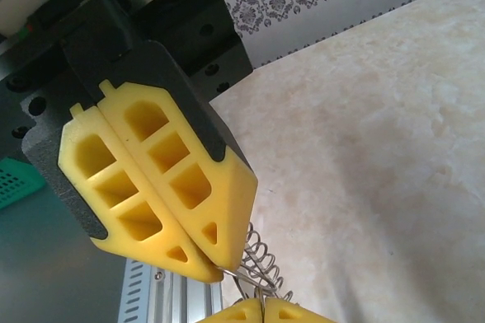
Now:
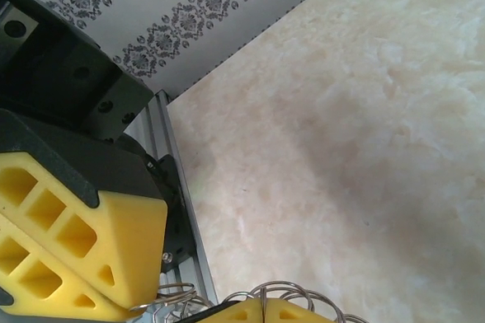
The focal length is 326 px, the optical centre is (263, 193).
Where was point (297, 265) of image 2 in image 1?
[311, 278]
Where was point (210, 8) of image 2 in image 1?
[273, 7]
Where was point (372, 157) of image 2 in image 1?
[408, 189]
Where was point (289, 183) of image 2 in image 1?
[318, 194]
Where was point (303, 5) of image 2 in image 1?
[364, 26]
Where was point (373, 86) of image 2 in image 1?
[421, 120]
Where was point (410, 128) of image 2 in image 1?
[452, 170]
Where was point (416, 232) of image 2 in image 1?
[440, 273]
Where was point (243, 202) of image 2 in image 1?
[267, 202]
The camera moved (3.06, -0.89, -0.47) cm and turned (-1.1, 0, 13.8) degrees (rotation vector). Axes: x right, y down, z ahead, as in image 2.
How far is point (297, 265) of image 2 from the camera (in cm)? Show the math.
In image 1: (311, 278)
Lens distortion: small
Corrected for the turn = (311, 278) rotated by (1.1, 0, -13.8) degrees = (329, 258)
Shift in x = 329 - 297 = 32 px
Pixels from centre = 329 - 263 = 66 px
Depth = (focal length * move right - pixels from centre * move ahead) / shift = (326 * 3.06 - 66 * (-0.47)) / 32 = (997.56 - (-31.02)) / 32 = 1028.58 / 32 = 32.1 cm
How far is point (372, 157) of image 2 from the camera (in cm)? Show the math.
In image 1: (408, 189)
Lens distortion: small
Corrected for the turn = (408, 189) rotated by (1.1, 0, -13.8) degrees = (402, 148)
Shift in x = 402 - 372 = 30 px
Pixels from centre = 402 - 263 = 139 px
Depth = (focal length * move right - pixels from centre * move ahead) / shift = (326 * 3.06 - 139 * (-0.47)) / 30 = (997.56 - (-65.33)) / 30 = 1062.89 / 30 = 35.4 cm
